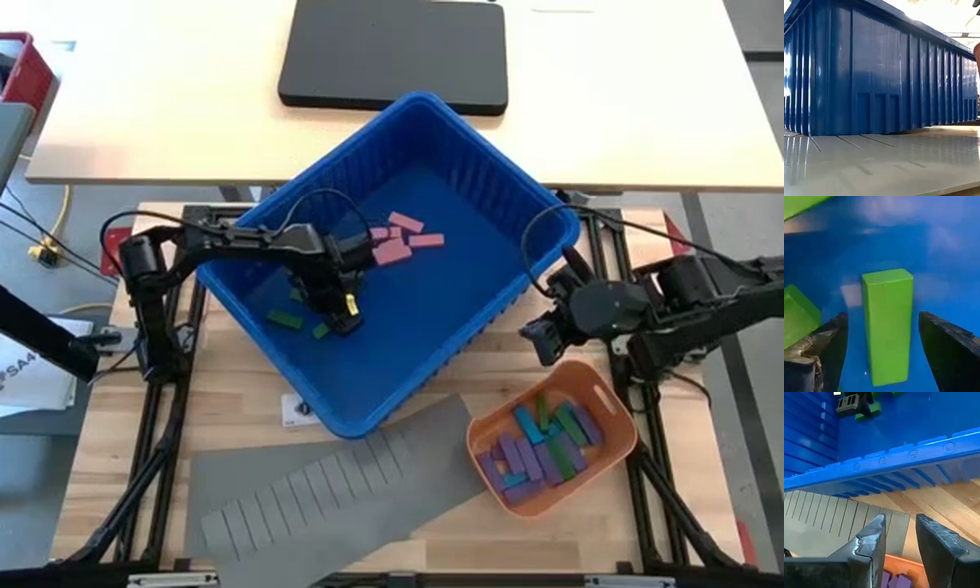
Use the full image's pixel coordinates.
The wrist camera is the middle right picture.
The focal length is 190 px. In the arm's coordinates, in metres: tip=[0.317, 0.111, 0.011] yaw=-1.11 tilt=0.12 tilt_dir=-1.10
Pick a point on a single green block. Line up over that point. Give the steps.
Single green block: at (886, 321)
Going straight down, the gripper lands at: (886, 321)
Gap right in the picture ~ 0.000 m
Gap up in the picture ~ 0.004 m
Picture right, in the arm's axes = (cos(yaw), sin(yaw)) = (cos(-1.11), sin(-1.11)) = (0.445, -0.896)
Picture up, in the arm's axes = (-sin(yaw), cos(yaw)) = (0.896, 0.445)
Move = gap right * picture right + gap up * picture up = 0.000 * (0.445, -0.896) + 0.004 * (0.896, 0.445) = (0.004, 0.002) m
Goal = tip + move = (0.317, 0.111) + (0.004, 0.002) = (0.321, 0.113) m
Distance to move = sqrt(0.004**2 + 0.002**2) = 0.004 m
Lined up before moving (within 0.02 m)? 0.004 < 0.02, so yes
